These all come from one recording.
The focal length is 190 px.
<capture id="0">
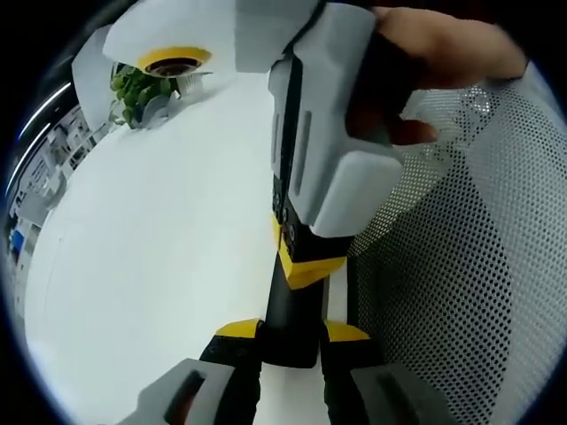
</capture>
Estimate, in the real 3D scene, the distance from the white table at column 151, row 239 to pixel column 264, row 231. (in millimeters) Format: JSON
{"answer_mm": 134}

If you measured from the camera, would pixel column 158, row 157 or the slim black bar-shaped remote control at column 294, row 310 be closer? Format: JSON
{"answer": "slim black bar-shaped remote control at column 294, row 310"}

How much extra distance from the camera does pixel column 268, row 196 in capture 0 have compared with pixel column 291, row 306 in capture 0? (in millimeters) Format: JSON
{"answer_mm": 85}

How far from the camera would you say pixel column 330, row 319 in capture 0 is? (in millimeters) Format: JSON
{"answer_mm": 127}

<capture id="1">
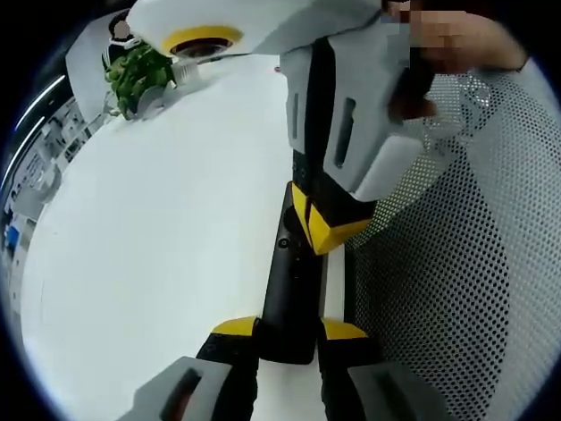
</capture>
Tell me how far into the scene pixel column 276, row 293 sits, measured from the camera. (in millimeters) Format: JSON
{"answer_mm": 123}

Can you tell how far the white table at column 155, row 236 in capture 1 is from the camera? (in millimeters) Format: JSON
{"answer_mm": 169}

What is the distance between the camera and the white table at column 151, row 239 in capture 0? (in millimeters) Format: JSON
{"answer_mm": 166}

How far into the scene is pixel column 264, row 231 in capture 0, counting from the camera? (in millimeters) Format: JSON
{"answer_mm": 170}

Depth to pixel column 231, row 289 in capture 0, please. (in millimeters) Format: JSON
{"answer_mm": 140}

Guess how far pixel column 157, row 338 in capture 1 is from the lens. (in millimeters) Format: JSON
{"answer_mm": 108}

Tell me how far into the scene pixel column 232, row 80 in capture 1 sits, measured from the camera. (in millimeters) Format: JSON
{"answer_mm": 493}

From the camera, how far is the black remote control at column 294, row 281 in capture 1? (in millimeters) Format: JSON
{"answer_mm": 127}

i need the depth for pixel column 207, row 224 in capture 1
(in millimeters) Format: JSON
{"answer_mm": 173}

